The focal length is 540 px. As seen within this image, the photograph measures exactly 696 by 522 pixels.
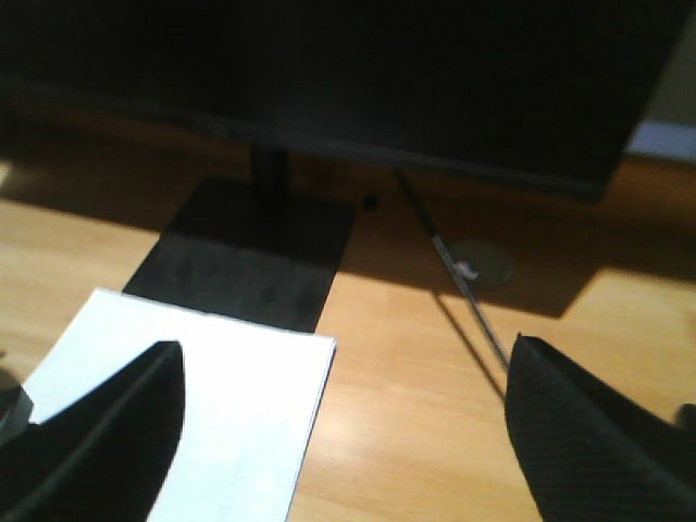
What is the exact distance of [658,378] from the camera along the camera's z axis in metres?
0.451

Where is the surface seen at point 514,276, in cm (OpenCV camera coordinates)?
(16.1, 3.0, 53.1)

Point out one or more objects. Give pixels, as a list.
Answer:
- cable (461, 284)

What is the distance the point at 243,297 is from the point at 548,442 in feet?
1.326

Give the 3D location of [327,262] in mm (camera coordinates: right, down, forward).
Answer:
(-22, 16, 520)

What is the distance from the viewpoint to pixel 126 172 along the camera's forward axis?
0.616 metres

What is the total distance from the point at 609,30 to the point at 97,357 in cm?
41.8

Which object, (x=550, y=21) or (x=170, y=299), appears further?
(x=170, y=299)

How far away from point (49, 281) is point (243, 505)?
27.9 cm

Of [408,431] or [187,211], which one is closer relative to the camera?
[408,431]

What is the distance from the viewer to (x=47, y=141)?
652 millimetres

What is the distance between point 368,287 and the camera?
510mm

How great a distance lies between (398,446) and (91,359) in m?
0.247

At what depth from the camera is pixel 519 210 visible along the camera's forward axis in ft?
1.957

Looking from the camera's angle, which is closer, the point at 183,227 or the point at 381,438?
the point at 381,438

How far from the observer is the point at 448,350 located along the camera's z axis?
46.2 centimetres

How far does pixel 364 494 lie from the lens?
1.213ft

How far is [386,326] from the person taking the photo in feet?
1.565
